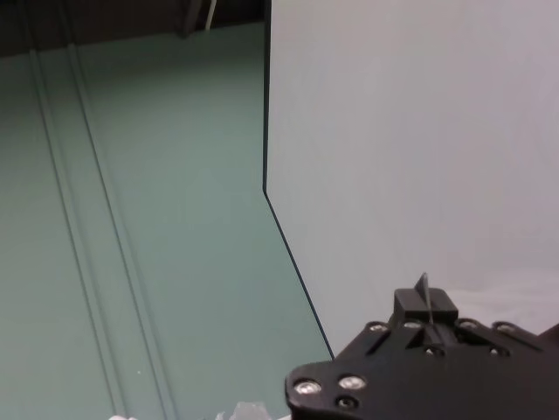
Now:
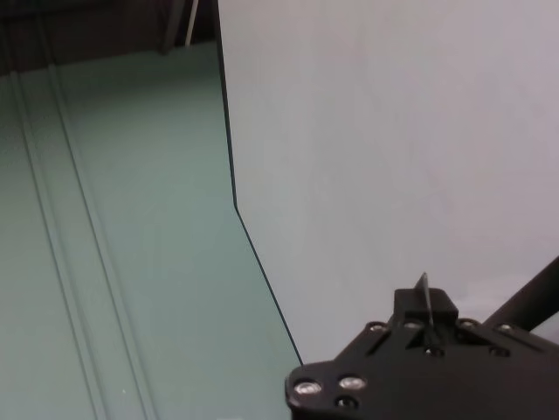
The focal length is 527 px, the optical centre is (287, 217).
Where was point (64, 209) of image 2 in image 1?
[81, 190]
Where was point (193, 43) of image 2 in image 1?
[214, 27]
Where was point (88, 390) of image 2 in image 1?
[102, 372]
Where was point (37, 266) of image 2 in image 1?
[53, 246]
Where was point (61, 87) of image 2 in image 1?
[80, 67]
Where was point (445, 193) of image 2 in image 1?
out of view
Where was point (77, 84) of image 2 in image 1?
[96, 64]
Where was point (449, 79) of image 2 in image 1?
out of view
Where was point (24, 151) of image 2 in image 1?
[42, 131]
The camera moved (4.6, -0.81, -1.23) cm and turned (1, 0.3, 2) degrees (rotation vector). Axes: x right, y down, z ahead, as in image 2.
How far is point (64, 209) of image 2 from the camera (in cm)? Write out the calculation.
Match in image 1: (81, 190)
Lens distortion: small
Without the rotation = (81, 190) rotated by (-1, -0.3, -2) degrees = (77, 206)
Shift in x = 77 − 64 = 13 px
Pixels from centre = 77 − 287 = -210 px
Depth = (focal length × move right − pixels from centre × move ahead) ÷ shift = (527 × 4.6 − (-210) × (-1.23)) ÷ 13 = (2424.2 − 258.3) ÷ 13 = 2165.9 ÷ 13 = 166.6 cm
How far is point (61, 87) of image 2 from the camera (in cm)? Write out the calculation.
Match in image 1: (80, 67)
Lens distortion: small
Without the rotation = (80, 67) rotated by (-1, -0.3, -2) degrees = (73, 84)
Shift in x = 73 − 61 = 12 px
Pixels from centre = 73 − 287 = -214 px
Depth = (focal length × move right − pixels from centre × move ahead) ÷ shift = (527 × 4.6 − (-214) × (-1.23)) ÷ 12 = (2424.2 − 263.22) ÷ 12 = 2160.98 ÷ 12 = 180.1 cm
